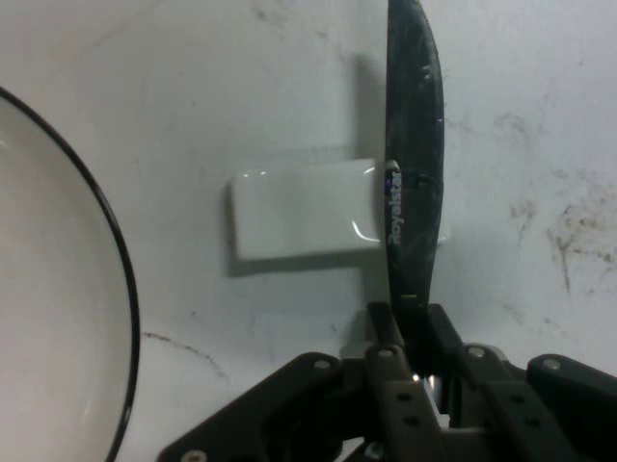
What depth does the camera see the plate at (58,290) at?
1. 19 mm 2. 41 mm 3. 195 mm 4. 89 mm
3.
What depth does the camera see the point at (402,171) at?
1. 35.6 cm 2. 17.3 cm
2.
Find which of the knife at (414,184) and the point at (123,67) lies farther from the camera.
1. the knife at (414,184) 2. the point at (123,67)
2.
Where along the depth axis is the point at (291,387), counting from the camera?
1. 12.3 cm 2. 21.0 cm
1.
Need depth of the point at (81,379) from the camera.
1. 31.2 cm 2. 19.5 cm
2.
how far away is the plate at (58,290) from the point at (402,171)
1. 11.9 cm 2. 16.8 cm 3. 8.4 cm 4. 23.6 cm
1.
